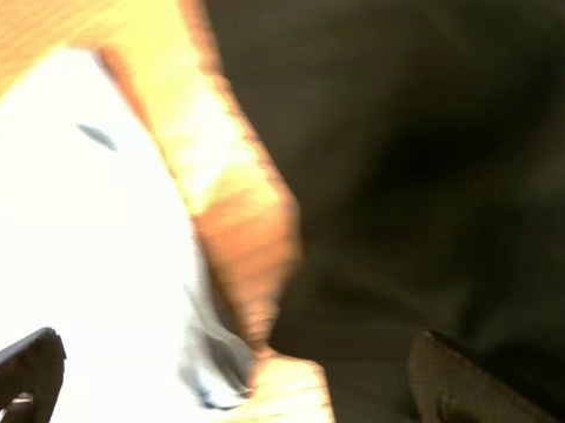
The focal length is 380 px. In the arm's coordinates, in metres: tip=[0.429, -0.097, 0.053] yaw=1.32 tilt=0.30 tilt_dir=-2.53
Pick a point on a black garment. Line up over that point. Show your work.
Black garment: at (430, 105)
Going straight down, the gripper lands at: (271, 265)
Error right in the picture ≈ 0.051 m
Error up in the picture ≈ 0.060 m
Picture right, in the arm's axes = (cos(yaw), sin(yaw)) = (cos(1.32), sin(1.32)) = (0.248, 0.969)
Picture up, in the arm's axes = (-sin(yaw), cos(yaw)) = (-0.969, 0.248)
Move = error right × picture right + error up × picture up = 0.051 × (0.248, 0.969) + 0.060 × (-0.969, 0.248) = (-0.045, 0.064) m
Goal = tip + move = (0.429, -0.097) + (-0.045, 0.064) = (0.384, -0.033) m
Distance to move = √((-0.045)² + 0.064²) = 0.078 m
Already lined up (within 0.02 m)? 0.078 ≥ 0.02, so no
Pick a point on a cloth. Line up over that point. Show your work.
Cloth: at (30, 233)
Going straight down, the gripper lands at: (271, 265)
Error right in the picture ≈ -0.115 m
Error up in the picture ≈ 0.004 m
Picture right, in the arm's axes = (cos(yaw), sin(yaw)) = (cos(1.32), sin(1.32)) = (0.248, 0.969)
Picture up, in the arm's axes = (-sin(yaw), cos(yaw)) = (-0.969, 0.248)
Move = error right × picture right + error up × picture up = -0.115 × (0.248, 0.969) + 0.004 × (-0.969, 0.248) = (-0.032, -0.110) m
Goal = tip + move = (0.429, -0.097) + (-0.032, -0.110) = (0.397, -0.207) m
Distance to move = √((-0.032)² + (-0.110)²) = 0.115 m
Already lined up (within 0.02 m)? 0.115 ≥ 0.02, so no
